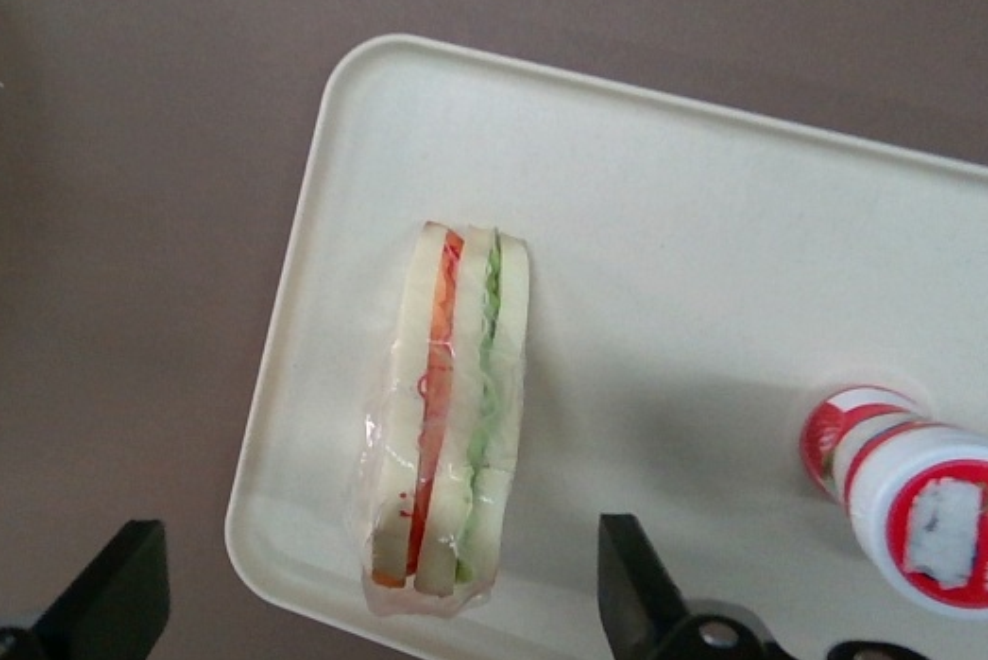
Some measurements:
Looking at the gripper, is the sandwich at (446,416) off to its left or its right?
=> That's right.
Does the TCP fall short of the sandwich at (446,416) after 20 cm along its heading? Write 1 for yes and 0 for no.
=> 0
